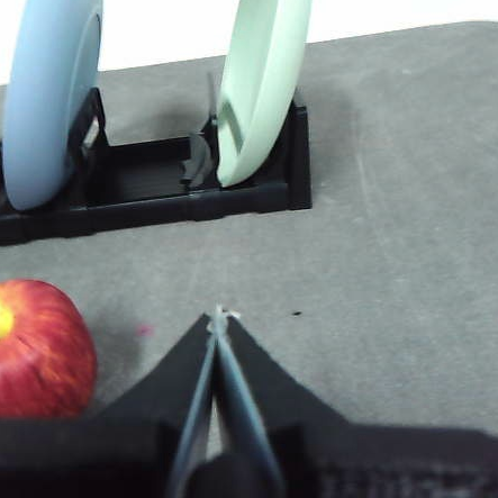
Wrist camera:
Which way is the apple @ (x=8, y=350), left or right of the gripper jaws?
Easy: left.
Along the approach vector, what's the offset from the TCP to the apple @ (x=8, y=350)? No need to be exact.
0.07 m.
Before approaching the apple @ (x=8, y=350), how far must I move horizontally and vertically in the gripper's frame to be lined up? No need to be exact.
Go 0.09 m left and 0.05 m down.
